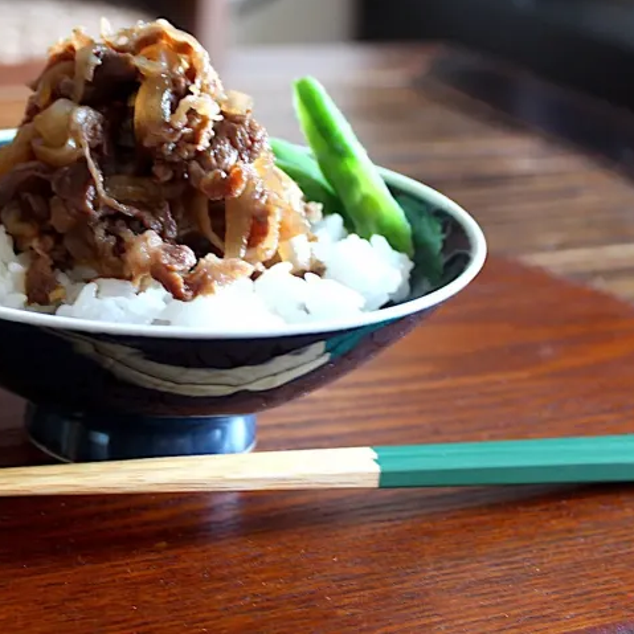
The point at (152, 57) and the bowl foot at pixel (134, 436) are 0.09 metres apart.
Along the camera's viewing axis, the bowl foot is 0.56 metres out.
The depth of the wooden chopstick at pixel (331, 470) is 0.54 metres.
